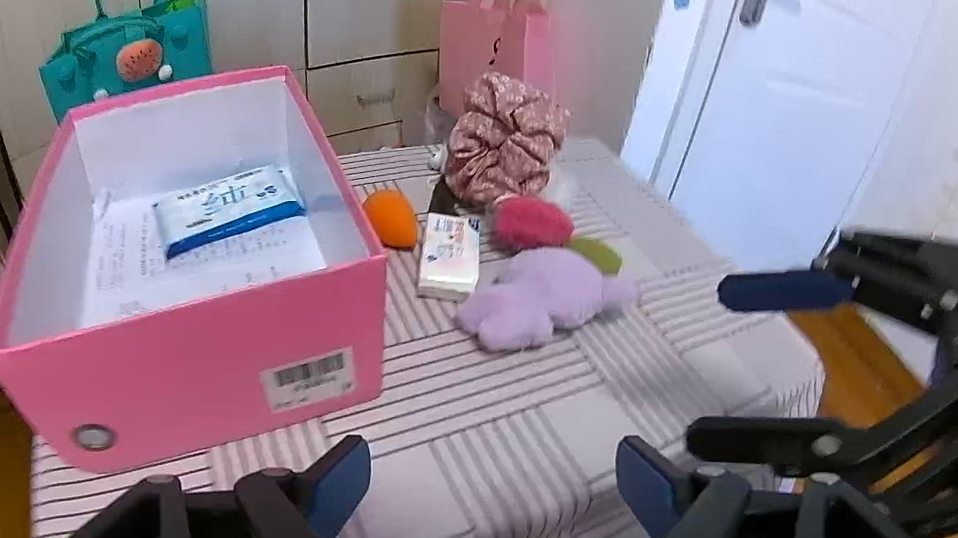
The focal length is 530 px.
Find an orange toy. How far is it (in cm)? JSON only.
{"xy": [390, 221], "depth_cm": 39.5}
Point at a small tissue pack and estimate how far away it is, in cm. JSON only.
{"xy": [448, 256], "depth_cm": 38.2}
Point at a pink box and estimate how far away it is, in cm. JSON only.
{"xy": [199, 366], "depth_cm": 22.1}
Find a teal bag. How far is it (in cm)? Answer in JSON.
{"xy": [121, 61], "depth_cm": 61.1}
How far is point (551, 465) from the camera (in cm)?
29.7
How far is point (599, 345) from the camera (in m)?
0.371
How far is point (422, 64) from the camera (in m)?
1.210
